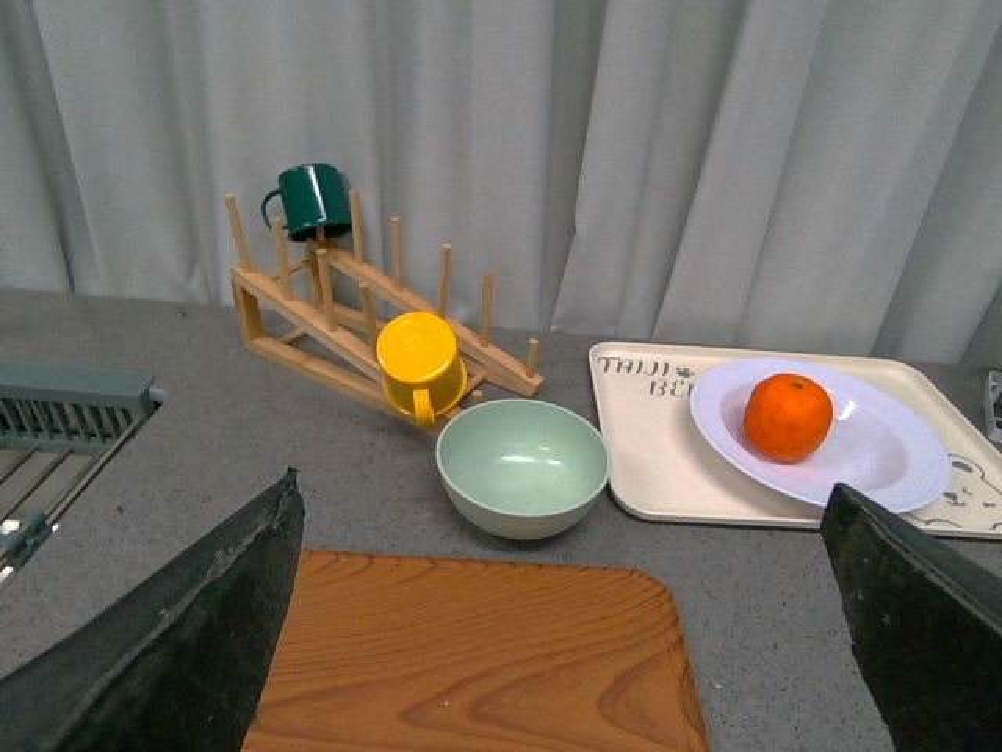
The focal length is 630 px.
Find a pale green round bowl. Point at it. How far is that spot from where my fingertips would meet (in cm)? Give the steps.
Where the fingertips would meet: at (563, 499), depth ~ 10.2 cm
Pale green round bowl: at (520, 464), depth ~ 54.3 cm
Ahead = object depth - fingertip depth = 54.3 - 10.2 = 44.1 cm
Right of the fingertips ~ 0.7 cm
Down from the fingertips ~ 5.0 cm
Total distance = sqrt(ahead**2 + right**2 + down**2) = sqrt(44.1**2 + 0.7**2 + 5.0**2) = 44.4 cm
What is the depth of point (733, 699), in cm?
38.3
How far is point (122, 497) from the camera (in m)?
0.503
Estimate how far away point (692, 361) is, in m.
0.738
